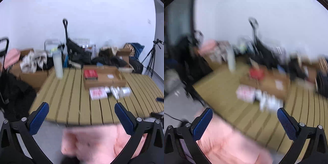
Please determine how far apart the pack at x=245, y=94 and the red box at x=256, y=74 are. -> 20.2 cm.
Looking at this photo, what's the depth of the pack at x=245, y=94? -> 43.7 cm.
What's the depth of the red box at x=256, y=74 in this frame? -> 57.0 cm.
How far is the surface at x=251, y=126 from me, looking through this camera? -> 30.6 cm.
